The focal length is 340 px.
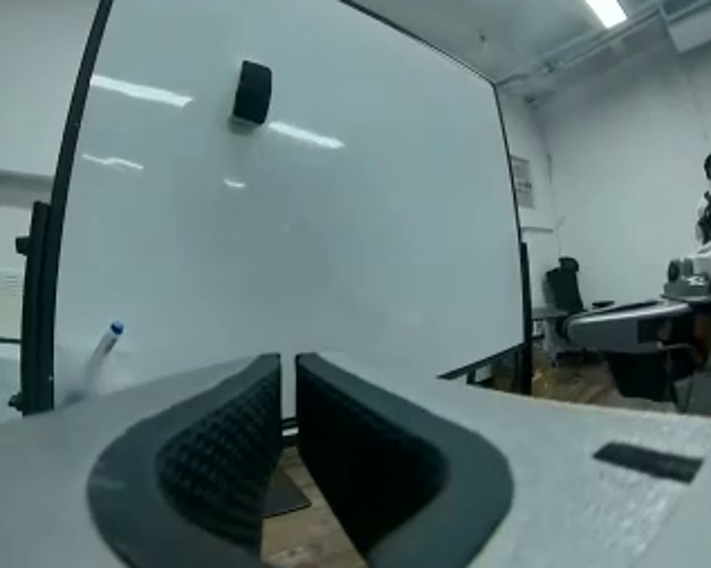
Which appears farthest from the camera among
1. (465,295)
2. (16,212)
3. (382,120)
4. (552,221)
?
(552,221)

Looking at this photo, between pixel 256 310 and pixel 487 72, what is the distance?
3897 mm

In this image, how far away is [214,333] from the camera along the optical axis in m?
0.478

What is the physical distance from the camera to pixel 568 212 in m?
3.735

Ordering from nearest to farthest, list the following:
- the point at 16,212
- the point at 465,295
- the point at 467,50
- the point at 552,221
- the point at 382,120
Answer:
1. the point at 382,120
2. the point at 465,295
3. the point at 16,212
4. the point at 467,50
5. the point at 552,221

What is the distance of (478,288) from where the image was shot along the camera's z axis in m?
0.928

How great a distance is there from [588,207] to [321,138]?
403.8cm

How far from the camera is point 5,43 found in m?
0.859

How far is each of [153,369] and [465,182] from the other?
85.1cm

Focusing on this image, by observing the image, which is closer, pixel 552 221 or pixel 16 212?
pixel 16 212

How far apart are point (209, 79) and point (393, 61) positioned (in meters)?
0.523

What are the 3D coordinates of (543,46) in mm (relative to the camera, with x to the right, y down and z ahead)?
(2155, -2347, 2917)

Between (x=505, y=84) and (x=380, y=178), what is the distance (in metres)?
3.700

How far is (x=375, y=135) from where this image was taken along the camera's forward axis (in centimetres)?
70.5

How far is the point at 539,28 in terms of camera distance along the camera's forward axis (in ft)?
8.703

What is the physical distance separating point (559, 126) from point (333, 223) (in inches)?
169.39

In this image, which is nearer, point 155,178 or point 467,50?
point 155,178

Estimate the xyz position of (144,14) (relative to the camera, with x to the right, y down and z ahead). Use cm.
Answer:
(-32.8, -41.9, 35.5)

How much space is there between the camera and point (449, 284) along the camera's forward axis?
851 mm

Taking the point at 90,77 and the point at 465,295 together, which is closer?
the point at 90,77

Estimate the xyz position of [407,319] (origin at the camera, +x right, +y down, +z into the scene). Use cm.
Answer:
(11.1, 7.8, 76.2)

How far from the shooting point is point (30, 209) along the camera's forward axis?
115.4cm

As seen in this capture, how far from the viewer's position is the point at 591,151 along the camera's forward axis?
342.3cm
